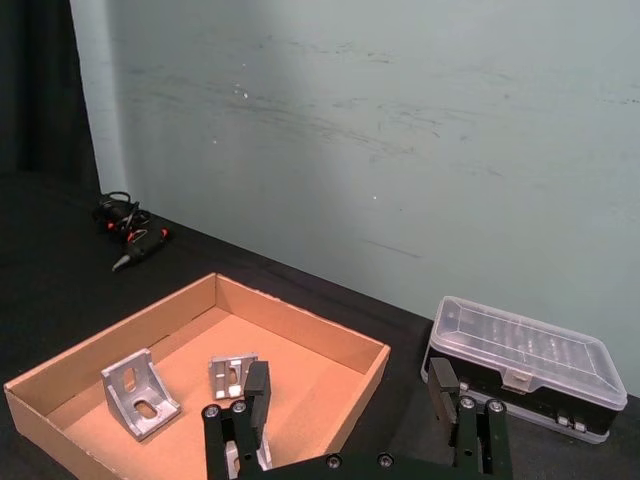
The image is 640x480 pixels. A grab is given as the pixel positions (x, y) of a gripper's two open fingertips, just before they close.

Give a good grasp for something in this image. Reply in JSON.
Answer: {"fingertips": [[100, 422], [164, 374]]}

